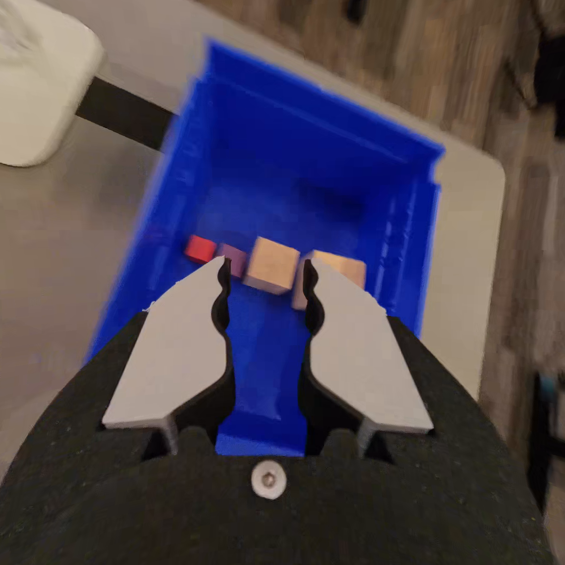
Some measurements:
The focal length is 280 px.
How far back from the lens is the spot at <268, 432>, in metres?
It's about 0.252 m away.

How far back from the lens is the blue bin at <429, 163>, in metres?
It's about 0.263 m away.

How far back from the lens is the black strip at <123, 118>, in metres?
It's about 0.280 m away.

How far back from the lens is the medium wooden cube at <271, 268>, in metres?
It's about 0.258 m away.

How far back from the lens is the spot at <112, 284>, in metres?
It's about 0.256 m away.

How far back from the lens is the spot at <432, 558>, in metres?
It's about 0.042 m away.

